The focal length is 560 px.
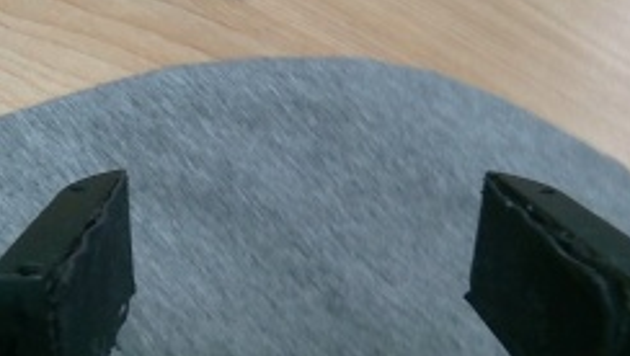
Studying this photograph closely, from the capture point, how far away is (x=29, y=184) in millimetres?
127

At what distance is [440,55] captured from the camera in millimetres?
192

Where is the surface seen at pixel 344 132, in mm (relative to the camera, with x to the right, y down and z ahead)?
(8, -12, 155)

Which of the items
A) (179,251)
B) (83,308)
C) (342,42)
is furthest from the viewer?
(342,42)

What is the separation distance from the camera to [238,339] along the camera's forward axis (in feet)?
0.407

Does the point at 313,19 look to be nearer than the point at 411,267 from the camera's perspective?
No

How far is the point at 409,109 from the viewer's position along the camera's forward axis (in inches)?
6.44

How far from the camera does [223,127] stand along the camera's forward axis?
0.474ft

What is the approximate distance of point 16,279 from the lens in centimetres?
6.0

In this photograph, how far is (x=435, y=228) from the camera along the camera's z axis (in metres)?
0.150

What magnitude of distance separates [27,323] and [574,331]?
68 millimetres

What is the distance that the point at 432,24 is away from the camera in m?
0.199

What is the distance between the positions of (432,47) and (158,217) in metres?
0.111

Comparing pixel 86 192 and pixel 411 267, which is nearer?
pixel 86 192

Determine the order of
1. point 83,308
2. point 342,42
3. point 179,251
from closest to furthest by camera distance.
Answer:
point 83,308 < point 179,251 < point 342,42

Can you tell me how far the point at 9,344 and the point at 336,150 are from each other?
0.337 ft

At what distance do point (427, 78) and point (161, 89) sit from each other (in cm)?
7.9

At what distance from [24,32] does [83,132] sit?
1.77 inches

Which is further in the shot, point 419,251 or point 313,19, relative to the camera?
point 313,19

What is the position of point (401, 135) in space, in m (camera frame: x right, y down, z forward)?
(0.023, -0.012, 0.159)

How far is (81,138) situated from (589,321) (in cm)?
11.3

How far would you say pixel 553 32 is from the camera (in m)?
0.213

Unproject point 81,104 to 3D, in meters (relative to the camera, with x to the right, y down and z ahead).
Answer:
(-0.059, -0.019, 0.136)
